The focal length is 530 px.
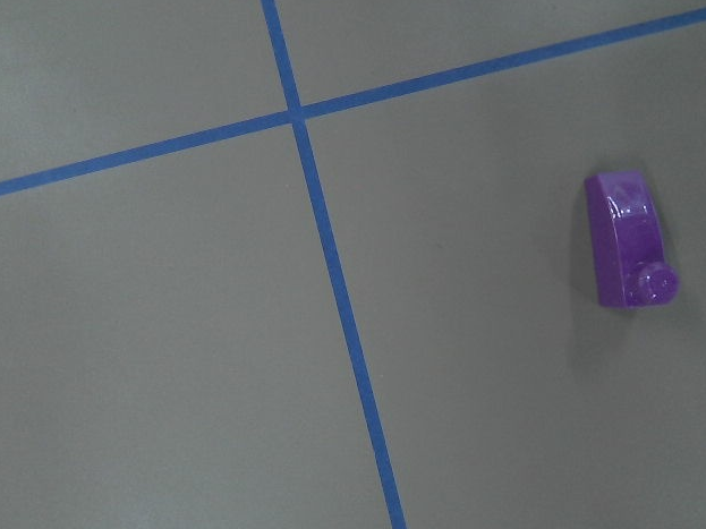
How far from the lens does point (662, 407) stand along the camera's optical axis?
381 mm

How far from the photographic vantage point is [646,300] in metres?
0.335

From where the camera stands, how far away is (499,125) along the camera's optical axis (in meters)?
0.389

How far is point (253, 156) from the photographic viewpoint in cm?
39.0

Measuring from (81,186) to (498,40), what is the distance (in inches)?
12.86

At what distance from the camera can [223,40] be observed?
393 mm

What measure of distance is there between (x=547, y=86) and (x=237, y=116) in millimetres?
230

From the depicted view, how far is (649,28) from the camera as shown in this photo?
15.32 inches

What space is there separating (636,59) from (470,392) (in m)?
0.275

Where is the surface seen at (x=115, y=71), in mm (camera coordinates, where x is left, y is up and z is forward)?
(177, 143, 393)

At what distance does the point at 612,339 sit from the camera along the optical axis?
383mm

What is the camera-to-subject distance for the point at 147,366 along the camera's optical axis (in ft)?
1.267

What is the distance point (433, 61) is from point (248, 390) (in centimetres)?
27.7

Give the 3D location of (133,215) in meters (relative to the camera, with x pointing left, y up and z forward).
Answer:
(0.162, 0.036, 0.390)

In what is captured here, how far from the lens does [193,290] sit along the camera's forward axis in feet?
1.272

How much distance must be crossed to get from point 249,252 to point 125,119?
135 millimetres

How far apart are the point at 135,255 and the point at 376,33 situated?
242 millimetres

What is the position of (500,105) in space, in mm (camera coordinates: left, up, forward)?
(-109, 117, 389)
